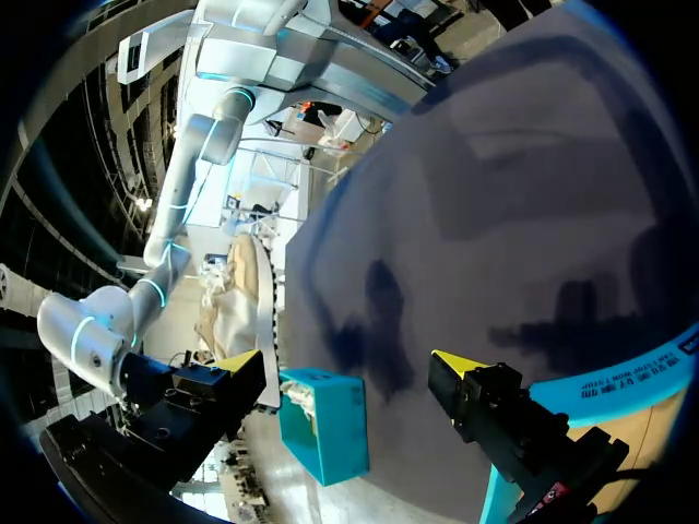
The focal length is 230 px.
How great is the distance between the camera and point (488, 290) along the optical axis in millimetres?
308

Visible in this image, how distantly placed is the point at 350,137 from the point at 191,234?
4.054 meters

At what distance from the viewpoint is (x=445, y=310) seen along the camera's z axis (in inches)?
14.80

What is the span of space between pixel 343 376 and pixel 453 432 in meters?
0.372

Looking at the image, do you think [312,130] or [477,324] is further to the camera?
[312,130]

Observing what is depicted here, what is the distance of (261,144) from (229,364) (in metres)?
3.938

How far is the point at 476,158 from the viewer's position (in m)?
0.335

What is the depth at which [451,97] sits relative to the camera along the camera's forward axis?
1.228 ft

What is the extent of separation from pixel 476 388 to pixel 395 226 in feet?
1.575

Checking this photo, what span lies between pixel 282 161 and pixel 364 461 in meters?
3.823

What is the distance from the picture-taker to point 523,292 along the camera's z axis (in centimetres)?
25.7

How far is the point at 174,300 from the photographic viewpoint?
209.09 inches

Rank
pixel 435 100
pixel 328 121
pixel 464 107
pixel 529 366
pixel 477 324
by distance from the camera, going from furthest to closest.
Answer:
pixel 328 121 → pixel 435 100 → pixel 464 107 → pixel 477 324 → pixel 529 366

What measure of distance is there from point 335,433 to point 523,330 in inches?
18.35

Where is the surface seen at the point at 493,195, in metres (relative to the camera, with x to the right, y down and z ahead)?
(0.238, -0.117, 0.310)

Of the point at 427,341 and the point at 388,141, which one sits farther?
the point at 388,141

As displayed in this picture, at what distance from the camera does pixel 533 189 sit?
0.809 feet

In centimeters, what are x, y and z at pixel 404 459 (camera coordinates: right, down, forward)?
(12.8, 42.8, 37.2)

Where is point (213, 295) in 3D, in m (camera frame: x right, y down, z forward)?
(-0.188, 0.039, 0.284)

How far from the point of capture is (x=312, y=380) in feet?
1.833

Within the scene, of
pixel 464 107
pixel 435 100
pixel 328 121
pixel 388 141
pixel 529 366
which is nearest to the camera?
pixel 529 366

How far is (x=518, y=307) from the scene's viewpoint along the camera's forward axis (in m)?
0.261

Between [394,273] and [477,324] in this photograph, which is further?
[394,273]
